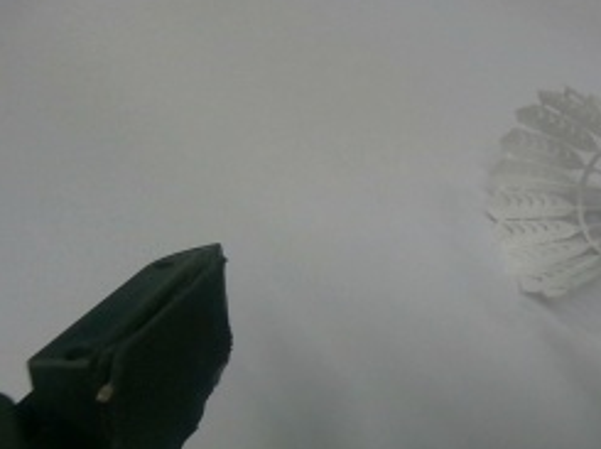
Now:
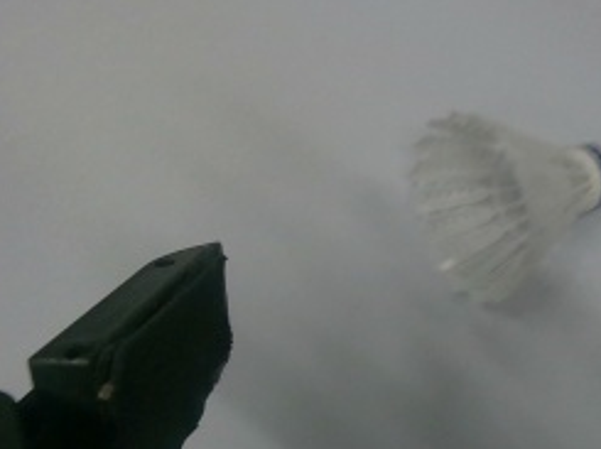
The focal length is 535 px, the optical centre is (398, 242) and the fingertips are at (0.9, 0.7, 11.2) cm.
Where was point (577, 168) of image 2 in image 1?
out of view
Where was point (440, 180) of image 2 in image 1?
[524, 182]
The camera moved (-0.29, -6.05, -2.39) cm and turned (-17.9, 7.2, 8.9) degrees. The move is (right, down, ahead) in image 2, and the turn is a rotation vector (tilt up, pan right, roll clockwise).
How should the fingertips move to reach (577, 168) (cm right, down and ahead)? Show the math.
In image 1: out of view, so can't triangulate
Estimated depth ≈ 18.8 cm
Right of the camera = (x - centre x) · depth / focal length = (577 - 398) · 18.8 / 535 = 6.3 cm
Down from the camera = (y - centre y) · depth / focal length = (168 - 242) · 18.8 / 535 = -2.6 cm
From the fingertips = (right, down, depth) - fingertips = (6.3, -2.6, 18.8) - (0.9, 0.7, 11.2) = (5.4, -3.3, 7.6) cm
Would the fingertips close on that exact spot? no
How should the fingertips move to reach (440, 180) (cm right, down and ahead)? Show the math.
In image 1: (524, 182)
Lens distortion: small
Corrected for the turn = (524, 182) rotated by (17.9, -7.2, -8.9) degrees = (438, -11)
Parallax in y = -11 - 180 = -191 px
Pixels from centre = -11 - 242 = -253 px
Depth = (focal length · move down - pixels from centre · move ahead) / parallax = (535 · (-6.05) - (-253) · (-2.39)) / (-191) = (-3236.75 - 604.67) / (-191) = -3841.42 / (-191) = 20.1 cm
Right of the camera = (x - centre x) · depth / focal length = (440 - 398) · 20.1 / 535 = 1.6 cm
Down from the camera = (y - centre y) · depth / focal length = (180 - 242) · 20.1 / 535 = -2.3 cm
From the fingertips = (right, down, depth) - fingertips = (1.6, -2.3, 20.1) - (0.9, 0.7, 11.2) = (0.7, -3.0, 8.9) cm
Would the fingertips close on that exact spot? no
